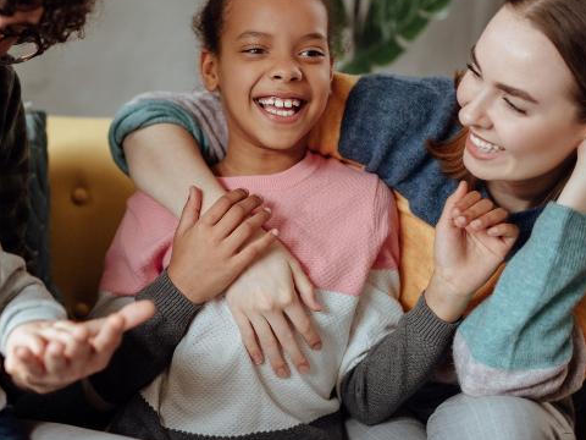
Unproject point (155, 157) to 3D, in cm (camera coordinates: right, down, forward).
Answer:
(-22, -10, 153)

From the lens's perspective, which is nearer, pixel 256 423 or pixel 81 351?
pixel 81 351

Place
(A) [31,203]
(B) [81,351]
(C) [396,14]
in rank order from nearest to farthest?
1. (B) [81,351]
2. (A) [31,203]
3. (C) [396,14]

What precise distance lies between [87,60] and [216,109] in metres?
1.22

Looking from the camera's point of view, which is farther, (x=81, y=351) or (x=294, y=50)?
(x=294, y=50)

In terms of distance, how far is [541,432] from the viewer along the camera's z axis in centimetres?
141

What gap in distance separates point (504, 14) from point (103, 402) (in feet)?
2.74

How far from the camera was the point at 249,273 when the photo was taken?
144 cm

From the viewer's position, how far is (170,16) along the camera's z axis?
2874mm

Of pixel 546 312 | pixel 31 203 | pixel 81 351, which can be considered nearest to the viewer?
pixel 81 351

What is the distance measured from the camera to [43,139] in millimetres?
1751

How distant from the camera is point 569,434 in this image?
154 cm

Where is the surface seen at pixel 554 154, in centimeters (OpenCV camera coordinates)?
(37, -9, 144)

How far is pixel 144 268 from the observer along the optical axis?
1.52 meters

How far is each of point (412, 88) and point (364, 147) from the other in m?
0.13

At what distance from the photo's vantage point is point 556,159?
145cm

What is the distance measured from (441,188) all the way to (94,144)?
681mm

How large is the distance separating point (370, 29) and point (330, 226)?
1494 mm

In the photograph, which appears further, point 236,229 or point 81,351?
point 236,229

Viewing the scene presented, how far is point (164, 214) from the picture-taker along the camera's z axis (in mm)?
1552

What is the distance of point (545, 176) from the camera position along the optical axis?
60.6 inches

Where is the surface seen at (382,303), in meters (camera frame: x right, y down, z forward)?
(0.14, 0.13, 1.55)

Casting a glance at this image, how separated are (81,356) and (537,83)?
0.73 meters
